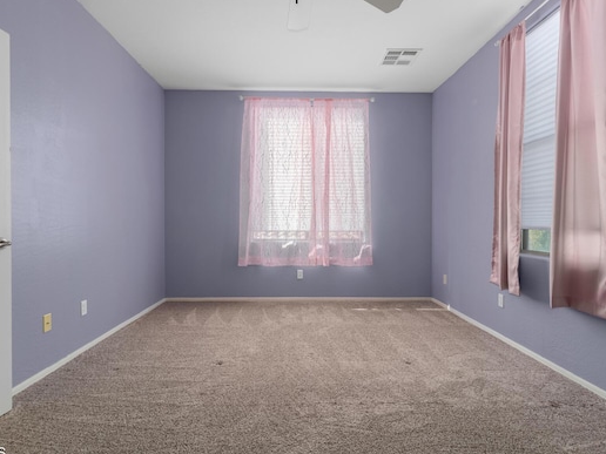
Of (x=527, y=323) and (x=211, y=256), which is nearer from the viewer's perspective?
(x=527, y=323)

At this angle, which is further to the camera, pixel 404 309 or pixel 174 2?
pixel 404 309

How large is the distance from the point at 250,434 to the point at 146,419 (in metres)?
0.55

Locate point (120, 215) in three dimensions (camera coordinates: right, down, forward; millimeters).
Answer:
(-1693, -109, 3507)

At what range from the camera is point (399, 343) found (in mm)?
3106

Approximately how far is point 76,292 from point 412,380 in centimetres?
242

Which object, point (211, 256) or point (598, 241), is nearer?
point (598, 241)

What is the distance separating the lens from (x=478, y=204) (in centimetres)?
363

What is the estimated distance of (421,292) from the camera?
481cm

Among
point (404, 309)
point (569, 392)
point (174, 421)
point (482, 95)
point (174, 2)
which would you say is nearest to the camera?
point (174, 421)

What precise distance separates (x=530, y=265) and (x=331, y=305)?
2219 mm

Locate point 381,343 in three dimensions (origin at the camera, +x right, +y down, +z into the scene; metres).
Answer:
(0.63, 0.94, 3.10)

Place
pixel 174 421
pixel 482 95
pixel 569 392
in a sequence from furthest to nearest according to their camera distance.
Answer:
pixel 482 95 → pixel 569 392 → pixel 174 421

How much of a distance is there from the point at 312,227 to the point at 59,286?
271 centimetres

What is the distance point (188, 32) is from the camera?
3.20 metres

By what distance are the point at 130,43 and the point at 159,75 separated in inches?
30.5

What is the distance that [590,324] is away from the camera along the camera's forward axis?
2256 mm

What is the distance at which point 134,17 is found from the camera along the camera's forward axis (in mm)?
2957

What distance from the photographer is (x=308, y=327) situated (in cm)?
355

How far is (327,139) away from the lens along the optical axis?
4576 mm

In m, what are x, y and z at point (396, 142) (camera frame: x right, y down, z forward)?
(1.16, -1.06, 4.77)

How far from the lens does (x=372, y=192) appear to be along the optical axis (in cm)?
475

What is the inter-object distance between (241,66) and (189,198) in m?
1.71
